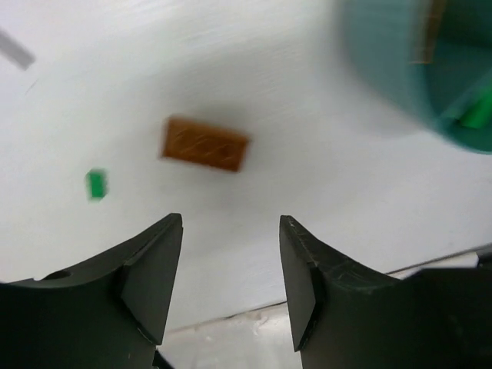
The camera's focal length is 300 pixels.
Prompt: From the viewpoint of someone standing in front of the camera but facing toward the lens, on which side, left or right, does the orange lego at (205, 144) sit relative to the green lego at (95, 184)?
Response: left

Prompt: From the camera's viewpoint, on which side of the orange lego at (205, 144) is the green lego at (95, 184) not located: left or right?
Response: right

